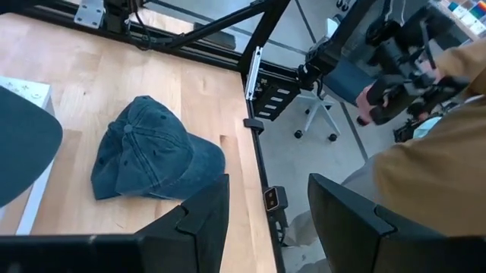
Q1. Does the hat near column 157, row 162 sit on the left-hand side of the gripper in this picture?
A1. yes

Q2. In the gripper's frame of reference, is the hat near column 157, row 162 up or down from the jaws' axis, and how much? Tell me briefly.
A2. You'd move 12.9cm down.

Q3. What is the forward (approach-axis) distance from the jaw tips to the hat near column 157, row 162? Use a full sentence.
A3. Along the gripper's pointing direction, the hat near column 157, row 162 lies ahead of the fingertips by 29.0cm.

